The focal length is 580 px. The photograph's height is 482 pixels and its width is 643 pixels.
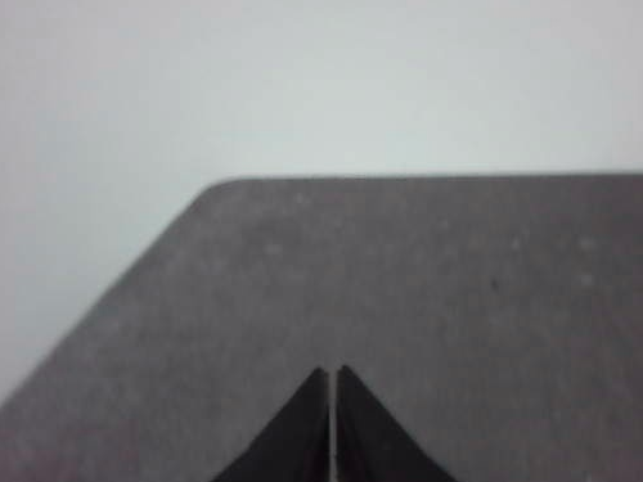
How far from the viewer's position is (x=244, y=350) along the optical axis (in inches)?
16.99

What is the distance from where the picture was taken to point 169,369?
417 mm

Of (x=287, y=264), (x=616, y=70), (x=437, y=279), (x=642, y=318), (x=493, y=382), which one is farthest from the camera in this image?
(x=616, y=70)

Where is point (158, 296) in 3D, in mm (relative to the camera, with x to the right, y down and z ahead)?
(-141, 48, 510)

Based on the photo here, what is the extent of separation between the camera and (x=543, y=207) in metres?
0.63

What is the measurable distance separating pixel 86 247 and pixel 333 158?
36.7cm

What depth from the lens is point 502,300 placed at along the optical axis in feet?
1.54

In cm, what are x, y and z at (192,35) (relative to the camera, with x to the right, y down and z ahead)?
(-15.2, -24.3, 69.6)

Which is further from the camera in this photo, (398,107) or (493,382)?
(398,107)

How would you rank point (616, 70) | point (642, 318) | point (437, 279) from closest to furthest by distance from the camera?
point (642, 318) → point (437, 279) → point (616, 70)

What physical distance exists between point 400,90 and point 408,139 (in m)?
0.06

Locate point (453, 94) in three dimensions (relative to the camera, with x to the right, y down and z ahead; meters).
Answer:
(0.155, -0.173, 0.688)

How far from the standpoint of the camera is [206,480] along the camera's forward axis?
1.069 ft

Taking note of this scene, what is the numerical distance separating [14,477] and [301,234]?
1.123ft

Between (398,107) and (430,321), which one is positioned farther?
(398,107)

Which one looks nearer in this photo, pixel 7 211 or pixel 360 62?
pixel 360 62

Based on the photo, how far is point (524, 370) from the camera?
1.283 feet

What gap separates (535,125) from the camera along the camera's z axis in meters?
0.69

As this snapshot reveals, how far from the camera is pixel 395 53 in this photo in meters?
0.68

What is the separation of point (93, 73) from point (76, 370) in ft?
1.43

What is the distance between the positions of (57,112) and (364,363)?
1.813 feet

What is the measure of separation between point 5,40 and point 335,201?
1.449ft

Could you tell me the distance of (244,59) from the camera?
2.297ft
